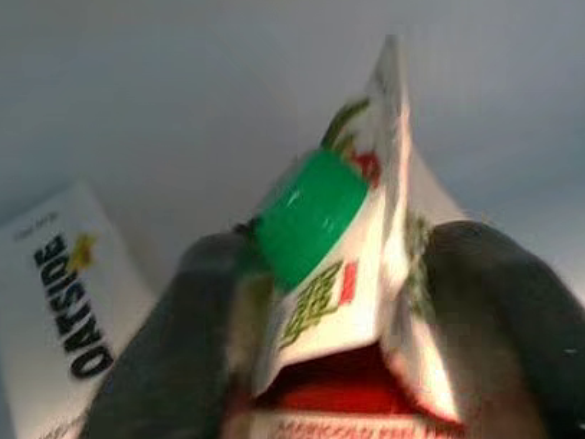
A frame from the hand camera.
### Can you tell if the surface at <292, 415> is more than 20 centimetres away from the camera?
no

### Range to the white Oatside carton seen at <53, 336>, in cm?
17 centimetres

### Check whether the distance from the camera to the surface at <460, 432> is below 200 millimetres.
yes

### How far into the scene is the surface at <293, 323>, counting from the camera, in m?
0.09 metres

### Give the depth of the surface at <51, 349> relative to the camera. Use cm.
16 centimetres

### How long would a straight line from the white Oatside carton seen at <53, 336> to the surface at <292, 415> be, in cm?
10 centimetres

